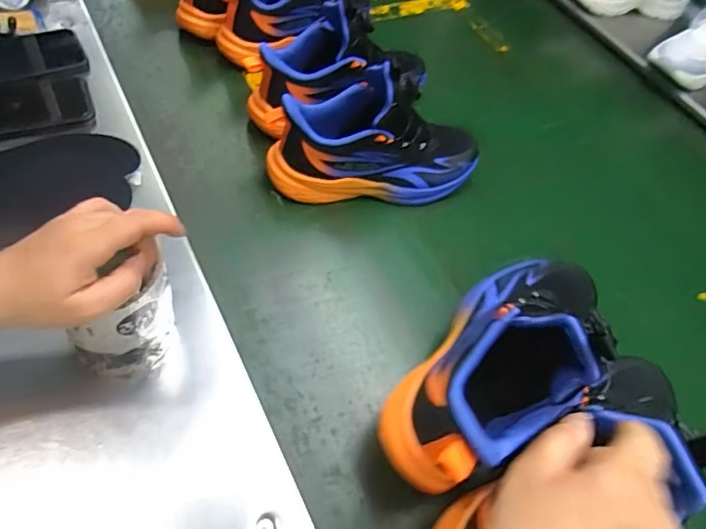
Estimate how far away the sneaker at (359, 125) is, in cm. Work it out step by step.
Edge pixels: (266, 152), (479, 152)
Actual size across the line of sight: about 23.4 cm
Size in pixels = 479 - 266 = 213 px
Focal length: about 520 px
Distance from the camera = focal length * actual size / size in pixels = 520 * 23.4 / 213 = 57.1 cm
